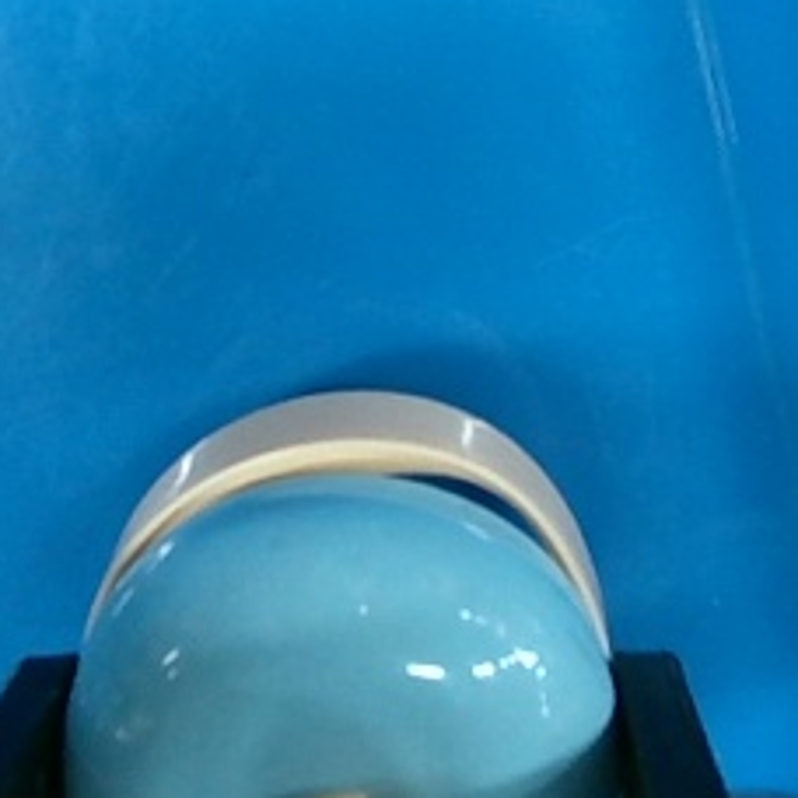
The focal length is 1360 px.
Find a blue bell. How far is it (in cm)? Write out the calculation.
Position in the image: (341, 775)
Opposite edges: (71, 714), (614, 714)
Size in the image = 614 - 71 = 543 px
Physical size ≈ 5.3 cm
Distance = focal length · physical size / size in the image = 1360 · 5.3 / 543 = 13.3 cm
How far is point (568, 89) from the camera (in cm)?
16.0
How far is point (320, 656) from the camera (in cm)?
12.4
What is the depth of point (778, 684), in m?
0.178
